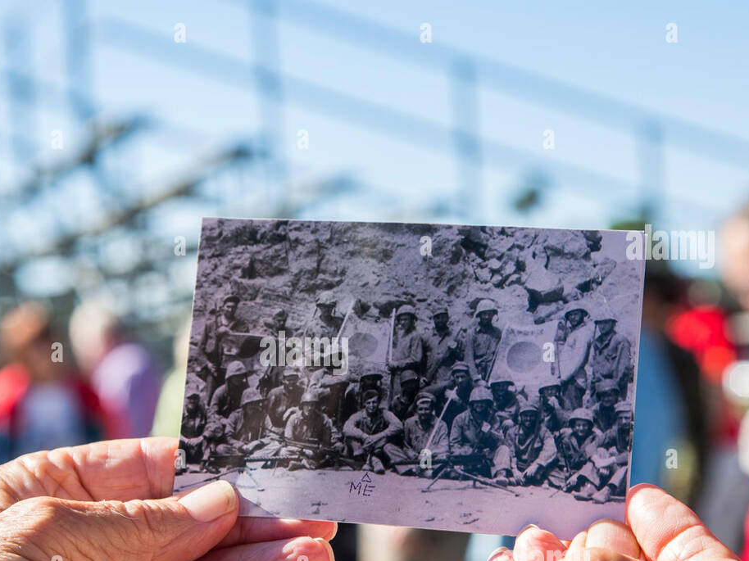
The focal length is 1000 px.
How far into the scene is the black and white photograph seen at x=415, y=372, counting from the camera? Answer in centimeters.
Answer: The camera is separated from the black and white photograph seen at x=415, y=372 by 33.4 centimeters.
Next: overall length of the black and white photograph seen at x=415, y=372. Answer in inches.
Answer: The object referred to as the black and white photograph seen at x=415, y=372 is roughly 5.9 inches long.
